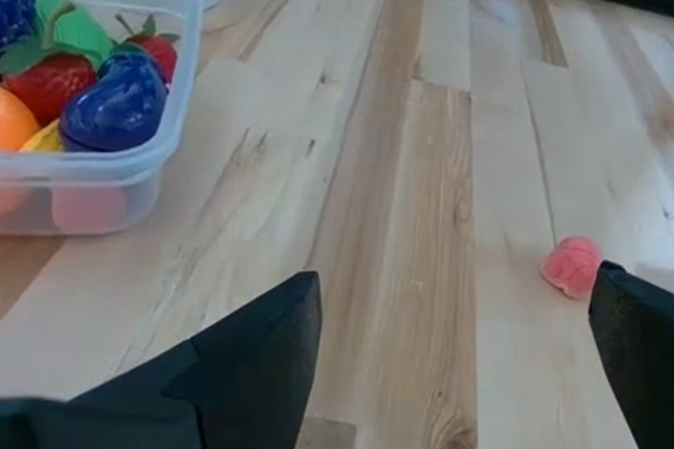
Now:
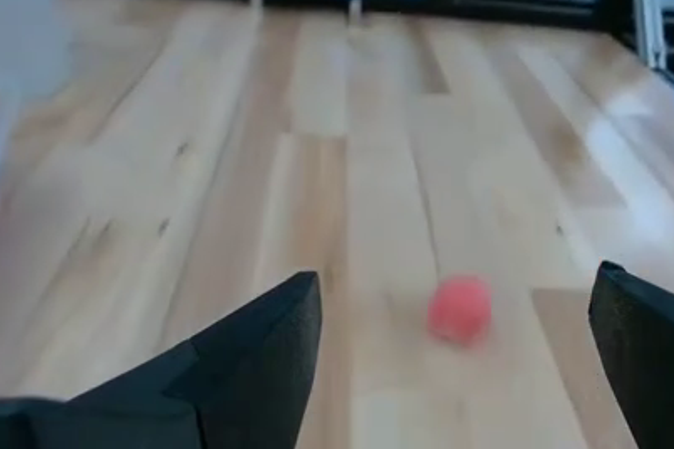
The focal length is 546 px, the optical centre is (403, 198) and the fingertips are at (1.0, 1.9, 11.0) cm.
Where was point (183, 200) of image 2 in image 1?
[326, 126]
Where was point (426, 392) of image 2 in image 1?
[541, 331]
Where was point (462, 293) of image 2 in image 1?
[577, 252]
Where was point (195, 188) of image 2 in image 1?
[336, 117]
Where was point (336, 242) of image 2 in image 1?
[462, 186]
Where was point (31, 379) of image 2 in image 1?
[210, 256]
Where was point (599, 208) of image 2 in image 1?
out of view
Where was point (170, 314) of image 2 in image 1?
[319, 224]
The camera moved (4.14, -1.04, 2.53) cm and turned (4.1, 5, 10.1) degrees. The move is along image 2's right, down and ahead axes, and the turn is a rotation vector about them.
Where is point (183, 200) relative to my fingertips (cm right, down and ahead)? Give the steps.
Same point in image 1: (326, 126)
Lens distortion: small
Corrected for the turn = (326, 126) rotated by (-4.1, -5, -10.1) degrees = (269, 183)
Disparity in x = 269 - 183 = 86 px
Pixels from centre = 269 - 403 = -134 px
Depth = (focal length * move right - pixels from centre * move ahead) / disparity = (546 * 4.14 - (-134) * 2.53) / 86 = (2260.44 - (-339.02)) / 86 = 2599.46 / 86 = 30.2 cm
Right of the camera = (x - centre x) * depth / focal length = (183 - 403) * 30.2 / 546 = -12.2 cm
Down from the camera = (y - centre y) * depth / focal length = (200 - 198) * 30.2 / 546 = 0.1 cm
From the fingertips = (right, down, depth) - fingertips = (-12.2, 0.1, 30.2) - (1.0, 1.9, 11.0) = (-13.2, -1.8, 19.2) cm
If I closed now, would that point be between the fingertips? no
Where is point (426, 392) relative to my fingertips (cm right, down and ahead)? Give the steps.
Same point in image 1: (541, 331)
Lens distortion: small
Corrected for the turn = (541, 331) rotated by (-4.1, -5, -10.1) degrees = (518, 348)
Disparity in x = 518 - 426 = 92 px
Pixels from centre = 518 - 403 = 115 px
Depth = (focal length * move right - pixels from centre * move ahead) / disparity = (546 * 4.14 - 115 * 2.53) / 92 = (2260.44 - 290.95) / 92 = 1969.49 / 92 = 21.4 cm
Right of the camera = (x - centre x) * depth / focal length = (426 - 403) * 21.4 / 546 = 0.9 cm
Down from the camera = (y - centre y) * depth / focal length = (392 - 198) * 21.4 / 546 = 7.6 cm
From the fingertips = (right, down, depth) - fingertips = (0.9, 7.6, 21.4) - (1.0, 1.9, 11.0) = (-0.1, 5.7, 10.4) cm
If I closed now, would that point be between the fingertips? no
